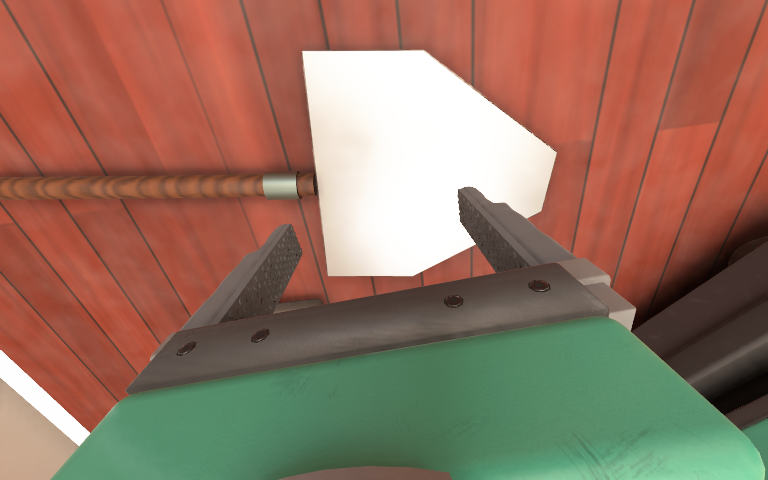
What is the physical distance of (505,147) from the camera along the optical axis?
0.255 m

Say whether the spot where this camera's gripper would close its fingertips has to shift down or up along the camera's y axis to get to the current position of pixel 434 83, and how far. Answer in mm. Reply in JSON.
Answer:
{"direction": "up", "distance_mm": 120}

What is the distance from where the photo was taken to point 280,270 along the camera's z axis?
0.154 meters

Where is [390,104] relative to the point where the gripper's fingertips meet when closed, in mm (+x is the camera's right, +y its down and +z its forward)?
(11, -106, 54)

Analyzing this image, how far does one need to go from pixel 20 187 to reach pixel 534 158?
47.6 centimetres

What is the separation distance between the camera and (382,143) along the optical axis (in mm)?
254

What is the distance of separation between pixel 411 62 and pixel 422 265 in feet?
0.643

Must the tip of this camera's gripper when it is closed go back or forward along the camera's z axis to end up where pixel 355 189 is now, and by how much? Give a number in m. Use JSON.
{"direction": "forward", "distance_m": 0.088}

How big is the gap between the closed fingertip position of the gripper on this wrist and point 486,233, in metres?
0.077

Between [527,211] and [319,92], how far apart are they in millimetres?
229

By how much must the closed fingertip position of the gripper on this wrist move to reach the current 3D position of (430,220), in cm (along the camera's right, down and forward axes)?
(5.4, -0.9, 10.3)

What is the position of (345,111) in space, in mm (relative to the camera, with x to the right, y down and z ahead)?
(-34, -113, 242)

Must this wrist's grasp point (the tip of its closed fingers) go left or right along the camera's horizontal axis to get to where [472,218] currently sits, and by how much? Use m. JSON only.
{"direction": "right", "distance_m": 0.053}

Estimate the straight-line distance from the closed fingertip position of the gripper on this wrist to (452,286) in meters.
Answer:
0.117

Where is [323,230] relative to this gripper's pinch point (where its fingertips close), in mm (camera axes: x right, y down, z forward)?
(-59, 2, 108)

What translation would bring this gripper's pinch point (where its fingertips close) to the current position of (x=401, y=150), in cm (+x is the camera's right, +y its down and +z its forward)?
(2.1, -7.2, 7.1)

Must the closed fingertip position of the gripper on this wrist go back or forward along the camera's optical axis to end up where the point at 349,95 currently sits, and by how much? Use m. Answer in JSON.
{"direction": "forward", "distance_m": 0.051}

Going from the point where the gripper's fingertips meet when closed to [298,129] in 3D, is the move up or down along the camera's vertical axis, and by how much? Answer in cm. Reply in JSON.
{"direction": "up", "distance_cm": 9.2}

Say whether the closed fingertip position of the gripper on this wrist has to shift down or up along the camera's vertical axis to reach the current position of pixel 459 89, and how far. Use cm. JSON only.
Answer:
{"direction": "up", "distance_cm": 11.6}

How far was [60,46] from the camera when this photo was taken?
0.737 ft
